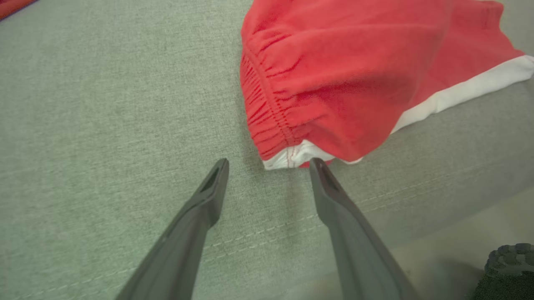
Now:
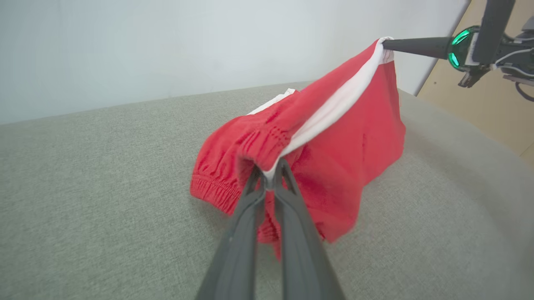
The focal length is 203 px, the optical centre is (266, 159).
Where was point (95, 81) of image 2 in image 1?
out of view
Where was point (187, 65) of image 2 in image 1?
out of view
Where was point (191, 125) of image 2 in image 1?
out of view
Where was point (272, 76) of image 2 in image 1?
out of view
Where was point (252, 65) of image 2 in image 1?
out of view
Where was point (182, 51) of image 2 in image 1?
out of view
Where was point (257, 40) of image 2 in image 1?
out of view
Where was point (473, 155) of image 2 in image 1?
out of view
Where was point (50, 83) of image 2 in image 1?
out of view
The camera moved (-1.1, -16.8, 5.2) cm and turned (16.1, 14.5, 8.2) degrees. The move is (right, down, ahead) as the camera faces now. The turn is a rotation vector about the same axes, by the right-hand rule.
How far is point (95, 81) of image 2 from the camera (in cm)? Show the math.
In image 1: out of view, so can't triangulate
Depth ≈ 40.1 cm
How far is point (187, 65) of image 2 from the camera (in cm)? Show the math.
In image 1: out of view, so can't triangulate
Depth ≈ 47.5 cm
